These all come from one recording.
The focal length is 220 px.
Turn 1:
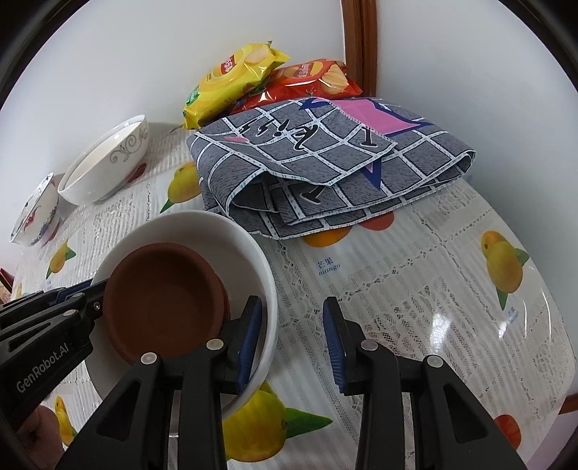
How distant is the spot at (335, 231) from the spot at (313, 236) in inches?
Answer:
Roughly 0.7 inches in a straight line.
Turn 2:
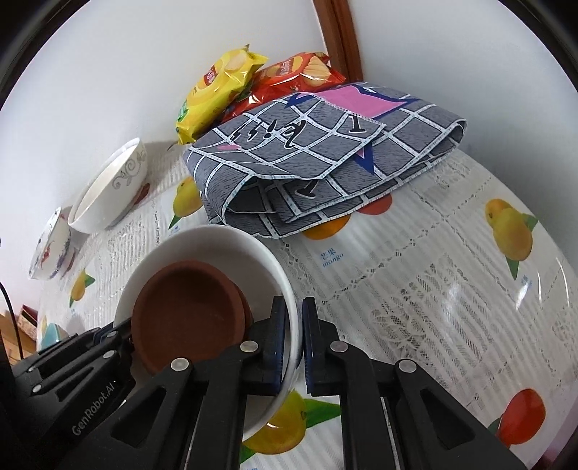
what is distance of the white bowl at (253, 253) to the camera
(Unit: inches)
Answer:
Roughly 4.4 inches from the viewpoint.
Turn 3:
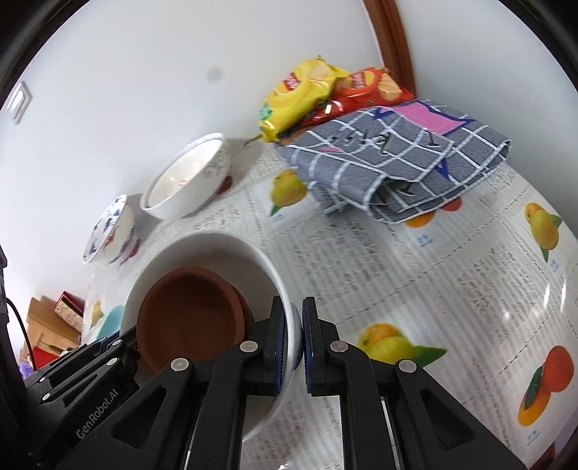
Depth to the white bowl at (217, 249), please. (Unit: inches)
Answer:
Depth: 5.0 inches.
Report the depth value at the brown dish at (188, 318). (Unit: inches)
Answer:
Roughly 4.8 inches.
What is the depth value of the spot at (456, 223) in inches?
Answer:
7.2 inches.
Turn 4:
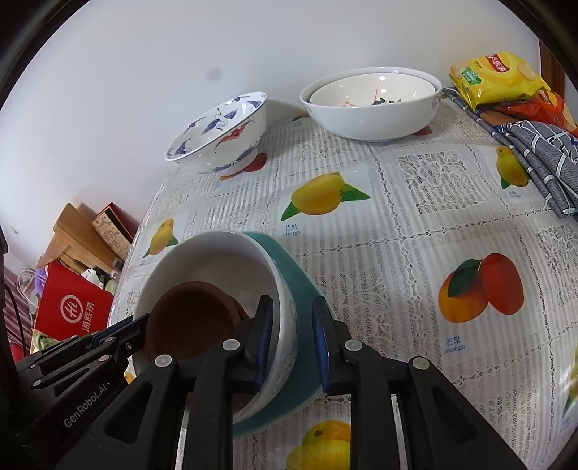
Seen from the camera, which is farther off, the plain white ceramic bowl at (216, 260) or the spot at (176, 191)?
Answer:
I think the spot at (176, 191).
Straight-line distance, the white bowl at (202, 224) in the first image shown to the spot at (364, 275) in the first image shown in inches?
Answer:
Approximately 4.4 inches.
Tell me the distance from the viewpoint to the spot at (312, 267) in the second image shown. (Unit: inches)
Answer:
Depth: 6.3 inches.
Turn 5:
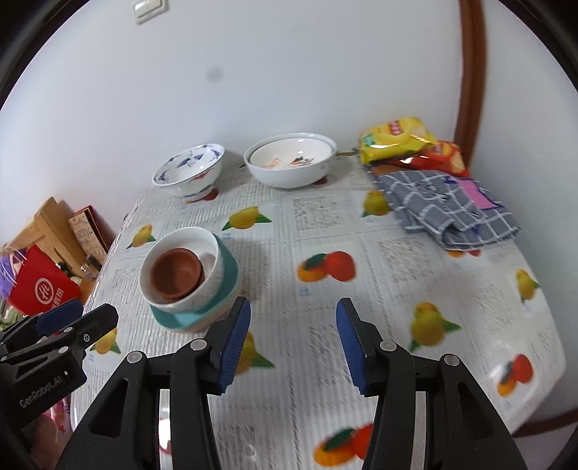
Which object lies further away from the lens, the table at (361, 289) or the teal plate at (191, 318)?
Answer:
The more distant is the table.
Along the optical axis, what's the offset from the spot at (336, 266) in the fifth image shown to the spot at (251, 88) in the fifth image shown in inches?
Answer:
Roughly 4.0 inches.
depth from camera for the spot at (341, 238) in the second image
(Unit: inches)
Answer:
Approximately 6.5 inches.
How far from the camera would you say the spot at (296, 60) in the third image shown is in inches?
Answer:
Depth: 13.7 inches.
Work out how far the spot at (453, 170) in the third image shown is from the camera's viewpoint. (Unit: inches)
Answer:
It's about 7.6 inches away.
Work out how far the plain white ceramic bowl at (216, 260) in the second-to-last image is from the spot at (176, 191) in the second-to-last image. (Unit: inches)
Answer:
Somewhere around 11.8 inches.
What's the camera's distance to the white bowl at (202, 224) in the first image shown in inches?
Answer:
The depth is 4.8 inches.
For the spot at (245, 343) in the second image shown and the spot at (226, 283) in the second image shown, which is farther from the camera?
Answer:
Farther: the spot at (226, 283) in the second image shown
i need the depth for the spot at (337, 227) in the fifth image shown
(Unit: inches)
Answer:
14.3 inches.
